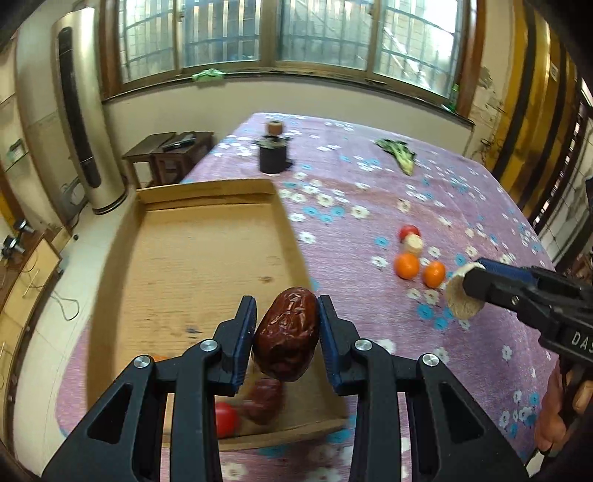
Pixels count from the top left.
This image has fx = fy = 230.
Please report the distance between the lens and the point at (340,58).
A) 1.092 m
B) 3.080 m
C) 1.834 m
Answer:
A)
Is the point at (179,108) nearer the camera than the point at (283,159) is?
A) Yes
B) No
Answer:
B)
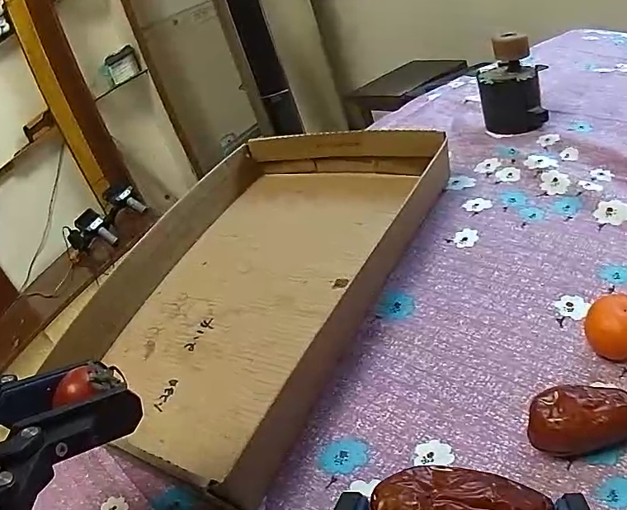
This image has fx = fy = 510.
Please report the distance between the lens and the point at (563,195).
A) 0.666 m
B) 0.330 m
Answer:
B)
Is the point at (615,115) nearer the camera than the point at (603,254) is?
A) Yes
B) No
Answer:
B)
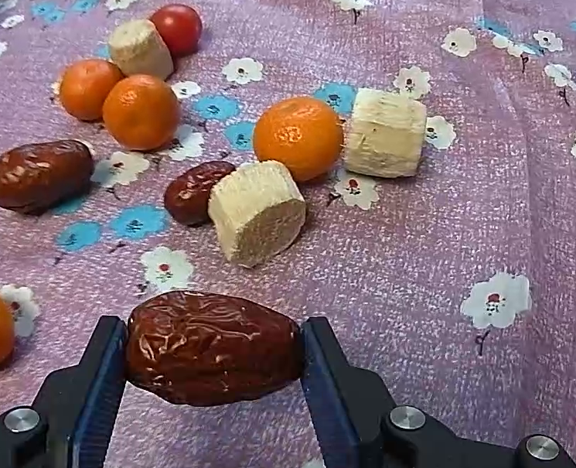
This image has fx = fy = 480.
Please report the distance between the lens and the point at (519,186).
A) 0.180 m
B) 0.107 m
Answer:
A)
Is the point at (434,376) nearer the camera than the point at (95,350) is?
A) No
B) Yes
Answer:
A)
